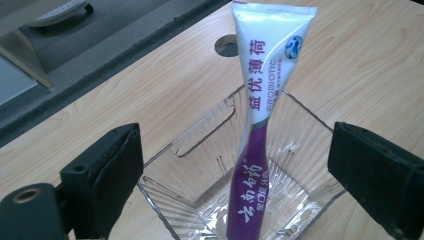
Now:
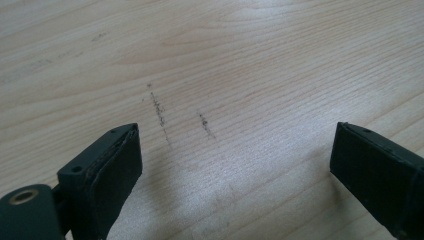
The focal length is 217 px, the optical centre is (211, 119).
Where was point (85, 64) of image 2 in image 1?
out of view
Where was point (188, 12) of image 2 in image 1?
out of view
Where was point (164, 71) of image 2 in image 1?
out of view
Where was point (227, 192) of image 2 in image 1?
out of view
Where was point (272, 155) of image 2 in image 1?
out of view
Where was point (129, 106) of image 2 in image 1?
out of view
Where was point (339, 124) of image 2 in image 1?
on the gripper
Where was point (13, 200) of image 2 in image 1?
on the gripper
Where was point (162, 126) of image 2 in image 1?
out of view
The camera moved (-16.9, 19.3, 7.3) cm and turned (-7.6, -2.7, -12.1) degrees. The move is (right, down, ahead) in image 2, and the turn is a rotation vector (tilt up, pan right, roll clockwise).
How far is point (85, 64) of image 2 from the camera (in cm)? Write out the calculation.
Same point in image 1: out of view, so can't triangulate
Depth ≈ 13.9 cm
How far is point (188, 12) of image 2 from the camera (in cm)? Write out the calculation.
Same point in image 1: out of view, so can't triangulate
Depth ≈ 15.0 cm
